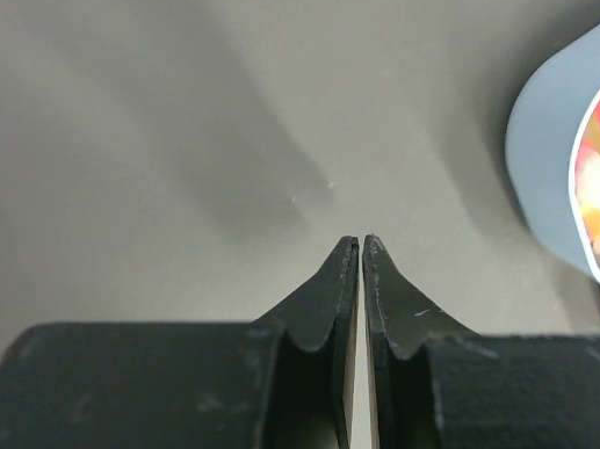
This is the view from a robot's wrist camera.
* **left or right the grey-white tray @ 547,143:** Right
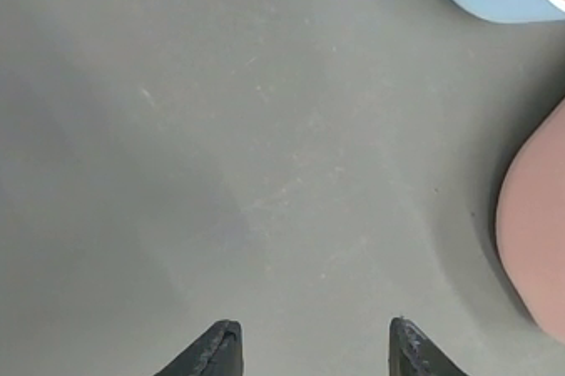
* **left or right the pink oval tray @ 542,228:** Right
